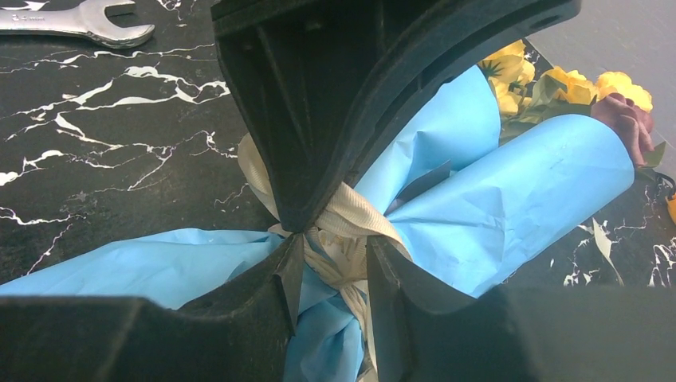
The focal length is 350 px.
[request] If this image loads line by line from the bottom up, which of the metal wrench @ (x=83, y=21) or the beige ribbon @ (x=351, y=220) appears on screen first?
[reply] the beige ribbon
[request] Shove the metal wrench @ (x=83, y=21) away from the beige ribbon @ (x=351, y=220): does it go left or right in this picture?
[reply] left
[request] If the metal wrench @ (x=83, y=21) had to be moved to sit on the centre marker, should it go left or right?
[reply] right
